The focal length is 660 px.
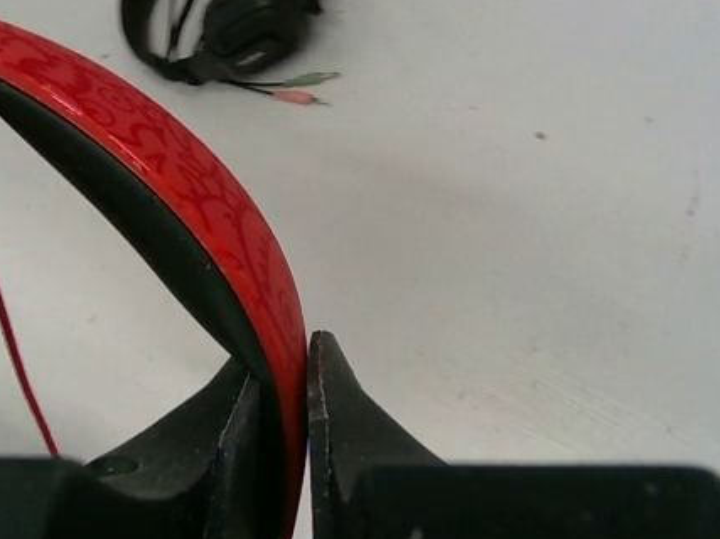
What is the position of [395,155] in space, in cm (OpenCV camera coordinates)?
(2.6, -8.6, 50.6)

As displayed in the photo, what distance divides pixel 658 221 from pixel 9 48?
1.416ft

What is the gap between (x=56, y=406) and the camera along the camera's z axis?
1.651 feet

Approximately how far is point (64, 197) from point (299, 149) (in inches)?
8.51

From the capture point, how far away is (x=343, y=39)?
0.550 m

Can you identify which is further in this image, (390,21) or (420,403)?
(390,21)

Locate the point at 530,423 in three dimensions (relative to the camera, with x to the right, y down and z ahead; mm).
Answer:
(108, 98, 426)

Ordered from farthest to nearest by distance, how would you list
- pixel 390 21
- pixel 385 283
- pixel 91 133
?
pixel 390 21 → pixel 385 283 → pixel 91 133

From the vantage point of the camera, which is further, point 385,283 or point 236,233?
point 385,283

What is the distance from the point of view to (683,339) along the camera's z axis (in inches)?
16.62

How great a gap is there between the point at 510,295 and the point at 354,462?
38.4 centimetres

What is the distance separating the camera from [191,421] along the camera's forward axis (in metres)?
0.099

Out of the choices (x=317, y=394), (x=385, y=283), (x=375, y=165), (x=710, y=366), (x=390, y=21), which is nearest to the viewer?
(x=317, y=394)

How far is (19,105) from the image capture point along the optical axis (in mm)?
94

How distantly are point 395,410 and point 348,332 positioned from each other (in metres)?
0.064

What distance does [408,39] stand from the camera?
1.756ft

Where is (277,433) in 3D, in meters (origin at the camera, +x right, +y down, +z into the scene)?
(-0.014, 0.028, 0.111)

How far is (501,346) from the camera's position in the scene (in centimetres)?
44.5

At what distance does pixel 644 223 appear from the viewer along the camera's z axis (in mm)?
450

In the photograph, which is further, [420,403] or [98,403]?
[98,403]

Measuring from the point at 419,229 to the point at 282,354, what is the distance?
38.0 centimetres

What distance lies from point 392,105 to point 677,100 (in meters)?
0.202

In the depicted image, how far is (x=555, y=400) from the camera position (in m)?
0.427
